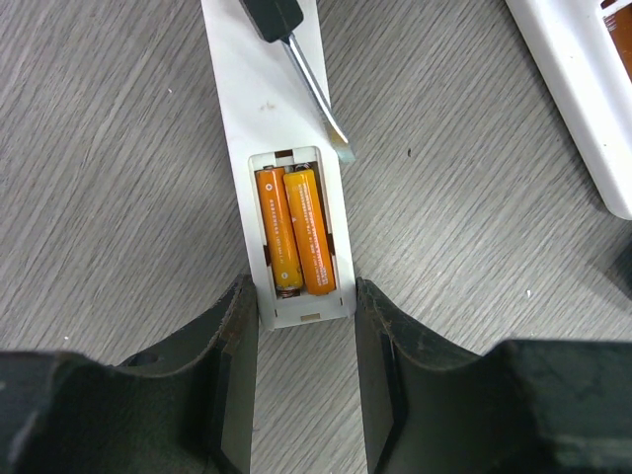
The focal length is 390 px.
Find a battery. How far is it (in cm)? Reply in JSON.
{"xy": [301, 190], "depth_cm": 12.6}
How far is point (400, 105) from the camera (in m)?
0.145
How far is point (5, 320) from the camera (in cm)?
15.2
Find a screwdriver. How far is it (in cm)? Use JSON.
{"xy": [275, 19], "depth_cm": 9.6}
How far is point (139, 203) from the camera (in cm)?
14.7
